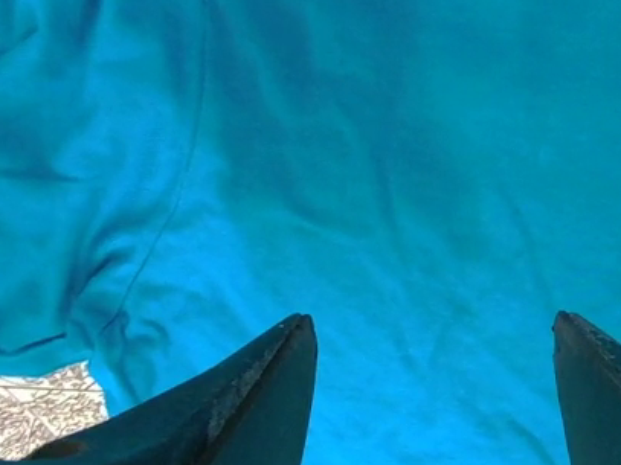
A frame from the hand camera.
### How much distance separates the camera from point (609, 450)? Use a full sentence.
The range from the camera to point (609, 450) is 9.5 centimeters.

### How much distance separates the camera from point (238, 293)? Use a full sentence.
The range from the camera to point (238, 293) is 20.5 centimeters.

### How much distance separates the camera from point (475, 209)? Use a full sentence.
The range from the camera to point (475, 209) is 17.9 centimeters.

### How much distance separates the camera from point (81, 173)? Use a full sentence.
The range from the camera to point (81, 173) is 20.0 centimeters.

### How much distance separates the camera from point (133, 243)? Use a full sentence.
The range from the camera to point (133, 243) is 20.5 centimeters.

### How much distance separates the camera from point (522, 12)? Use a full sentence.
The range from the camera to point (522, 12) is 15.9 centimeters.

